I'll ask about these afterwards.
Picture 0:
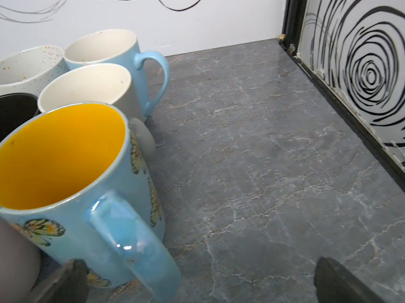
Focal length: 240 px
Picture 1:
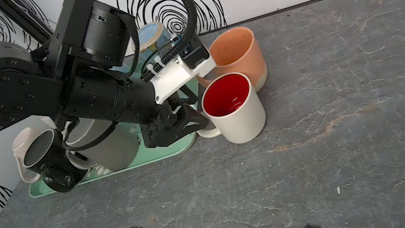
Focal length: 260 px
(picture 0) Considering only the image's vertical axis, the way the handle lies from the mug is down.
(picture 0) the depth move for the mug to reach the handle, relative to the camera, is closer
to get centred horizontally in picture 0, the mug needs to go right.
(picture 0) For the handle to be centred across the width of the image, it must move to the right.
